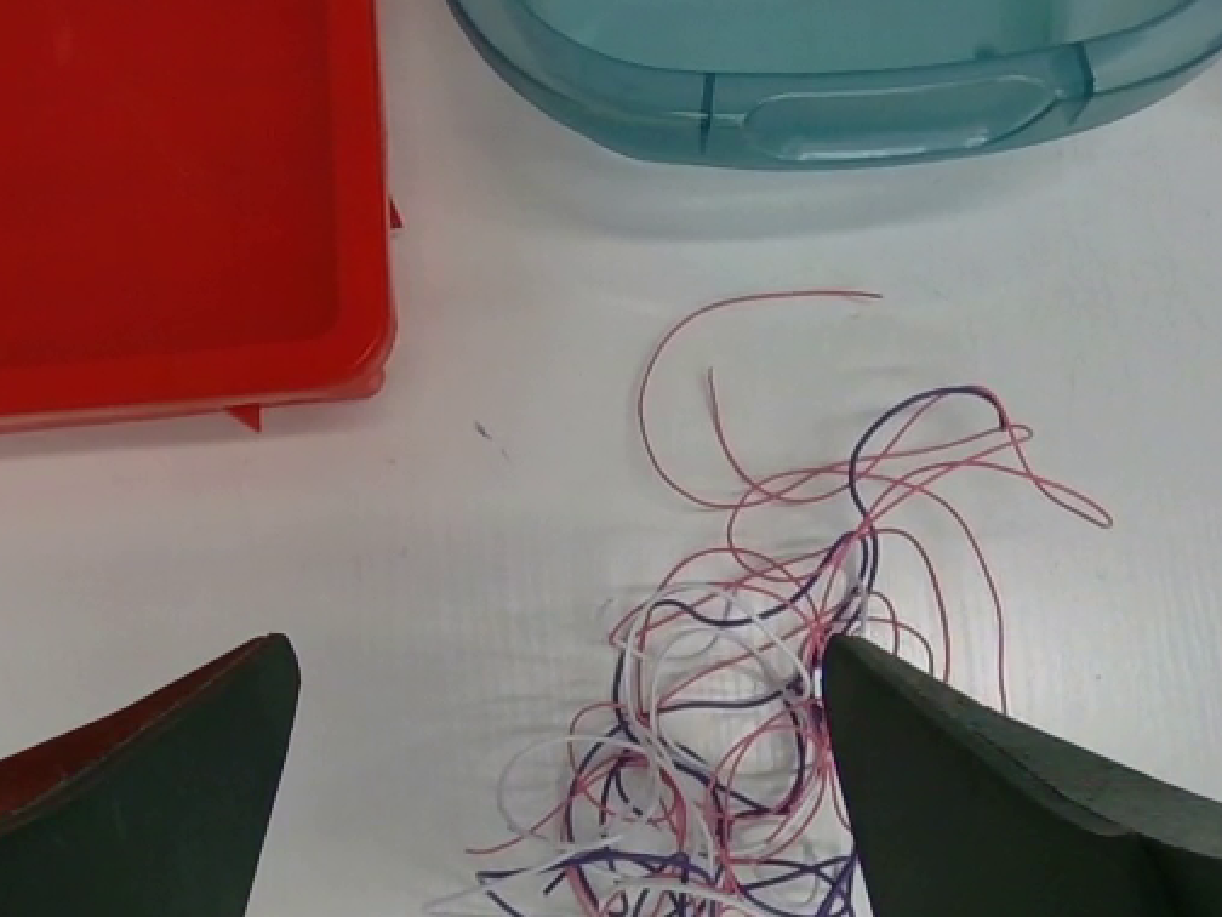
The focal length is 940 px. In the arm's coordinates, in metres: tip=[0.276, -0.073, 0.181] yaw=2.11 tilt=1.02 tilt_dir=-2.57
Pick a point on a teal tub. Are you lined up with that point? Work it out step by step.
Teal tub: pixel (876, 49)
Going straight down, the gripper lands at: (560, 678)
Gap right in the picture ≈ 0.118 m
Gap up in the picture ≈ 0.224 m
Picture right, in the arm's axes = (cos(yaw), sin(yaw)) = (cos(2.11), sin(2.11)) = (-0.513, 0.858)
Picture up, in the arm's axes = (-sin(yaw), cos(yaw)) = (-0.858, -0.513)
Move = gap right · picture right + gap up · picture up = 0.118 · (-0.513, 0.858) + 0.224 · (-0.858, -0.513) = (-0.253, -0.014) m
Goal = tip + move = (0.276, -0.073) + (-0.253, -0.014) = (0.023, -0.087) m
Length of the move = √((-0.253)² + (-0.014)²) = 0.253 m
Lined up (within 0.02 m)? 0.253 ≥ 0.02, so no
